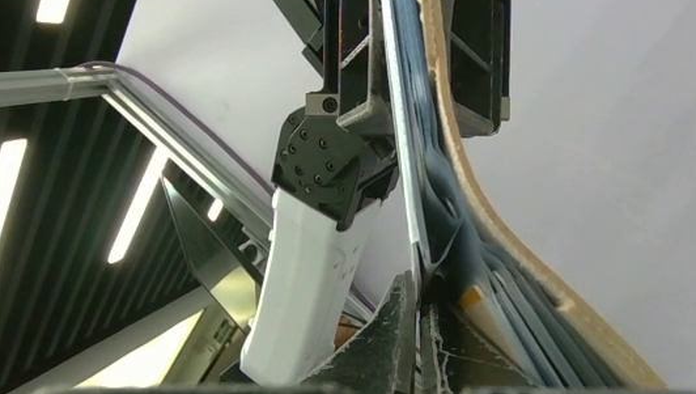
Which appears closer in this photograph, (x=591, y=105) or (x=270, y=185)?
(x=591, y=105)

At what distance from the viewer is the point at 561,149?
1.998 feet

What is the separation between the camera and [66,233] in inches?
132.57

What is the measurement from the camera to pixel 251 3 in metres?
0.75

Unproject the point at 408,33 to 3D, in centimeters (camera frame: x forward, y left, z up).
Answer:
(13.1, -1.4, 3.8)

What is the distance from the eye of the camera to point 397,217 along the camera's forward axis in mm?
729

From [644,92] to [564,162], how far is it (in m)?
0.11

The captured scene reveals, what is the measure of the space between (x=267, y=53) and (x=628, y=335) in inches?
22.63

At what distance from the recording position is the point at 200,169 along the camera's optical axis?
0.84m

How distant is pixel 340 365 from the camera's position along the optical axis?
86 mm

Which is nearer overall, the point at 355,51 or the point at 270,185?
the point at 355,51

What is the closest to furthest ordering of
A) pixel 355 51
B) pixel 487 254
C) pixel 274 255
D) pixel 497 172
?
pixel 487 254, pixel 355 51, pixel 274 255, pixel 497 172

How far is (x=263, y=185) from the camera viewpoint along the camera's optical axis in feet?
2.75

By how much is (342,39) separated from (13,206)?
3.14 m

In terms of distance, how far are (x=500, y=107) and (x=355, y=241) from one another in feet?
0.62

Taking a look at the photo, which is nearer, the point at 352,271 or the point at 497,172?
the point at 352,271

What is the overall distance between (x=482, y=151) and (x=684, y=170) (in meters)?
0.22

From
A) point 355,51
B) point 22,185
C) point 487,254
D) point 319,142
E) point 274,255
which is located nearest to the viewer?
point 487,254

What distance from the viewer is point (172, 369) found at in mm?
5053

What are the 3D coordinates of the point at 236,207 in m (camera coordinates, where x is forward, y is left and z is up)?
(0.835, 0.155, -0.016)

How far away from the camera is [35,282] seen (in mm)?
3445

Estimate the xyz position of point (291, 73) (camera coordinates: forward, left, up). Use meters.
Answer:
(0.752, 0.070, 0.158)

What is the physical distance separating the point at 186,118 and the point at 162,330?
4.21 m
